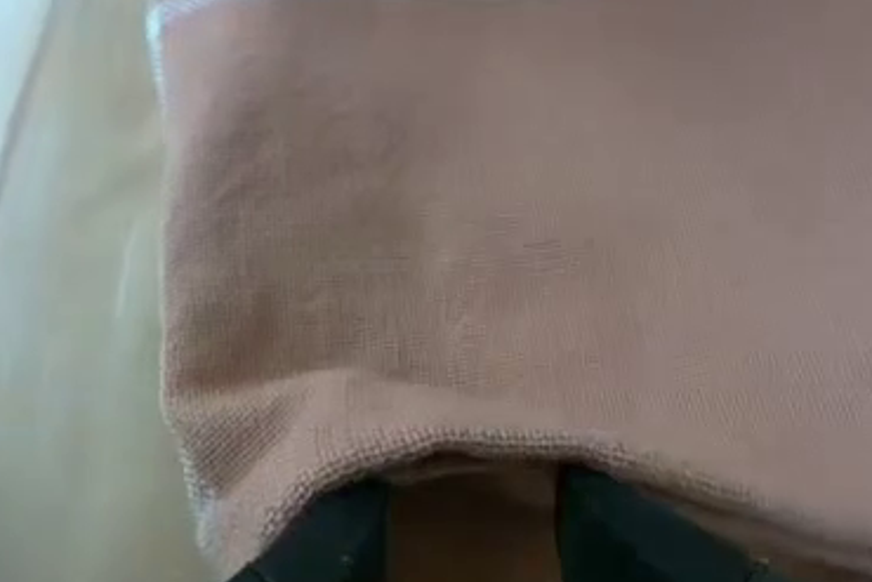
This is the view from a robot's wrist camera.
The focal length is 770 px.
Query: How far ahead, along the approach direction, is the cloth seen at (654, 208) from the gripper fingers in centimeters? Write numbers in words.
Result: Six centimetres
Query: Test item: indicate whether the cloth seen at (654, 208) is located left or right of the gripper.
Result: Right
